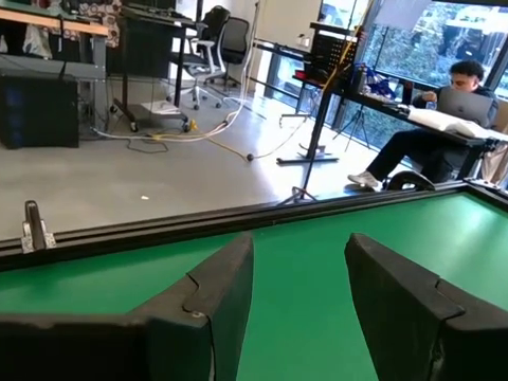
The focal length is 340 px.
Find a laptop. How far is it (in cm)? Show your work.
Position in the image: (465, 105)
Endpoints: (438, 100), (488, 113)
Size in pixels = √((488 − 438)² + (113 − 100)²) = 52 px
True size ≈ 29.3 cm
Distance from the camera = focal length × true size ÷ size in pixels = 340 × 29.3 ÷ 52 = 191.6 cm
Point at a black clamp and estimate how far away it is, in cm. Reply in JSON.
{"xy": [37, 239], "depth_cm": 29.5}
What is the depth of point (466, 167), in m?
2.033
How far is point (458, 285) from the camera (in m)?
0.418
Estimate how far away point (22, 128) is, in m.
2.216
